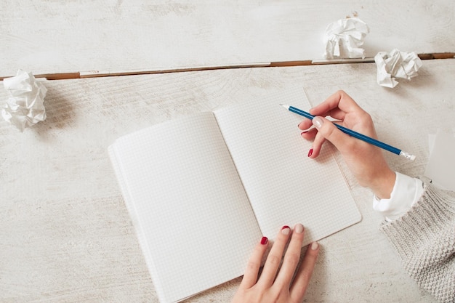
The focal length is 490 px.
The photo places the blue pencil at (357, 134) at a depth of 63.5 centimeters.
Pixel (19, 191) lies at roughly 61.7 centimeters from the camera.
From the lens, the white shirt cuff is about 63.3 centimeters away.
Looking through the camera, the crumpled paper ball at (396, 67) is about 70.8 centimeters away.
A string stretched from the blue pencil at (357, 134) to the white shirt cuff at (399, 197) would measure 9.6 centimeters.
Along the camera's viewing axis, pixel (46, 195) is 61.9 centimeters out.
